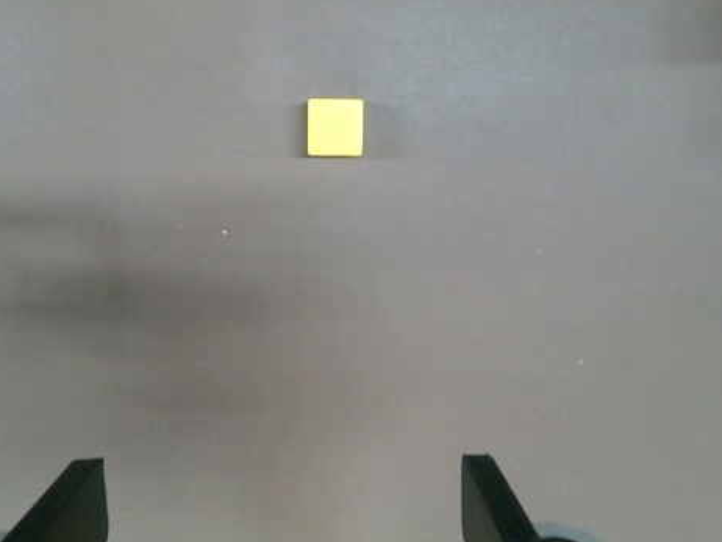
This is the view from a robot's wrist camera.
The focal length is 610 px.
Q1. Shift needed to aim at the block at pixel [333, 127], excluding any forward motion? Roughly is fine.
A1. right by 2 centimeters, up by 12 centimeters

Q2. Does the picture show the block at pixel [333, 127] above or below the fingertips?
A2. above

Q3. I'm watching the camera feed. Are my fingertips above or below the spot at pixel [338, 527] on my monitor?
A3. above

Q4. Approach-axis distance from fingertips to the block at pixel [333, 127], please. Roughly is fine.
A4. 40 centimeters

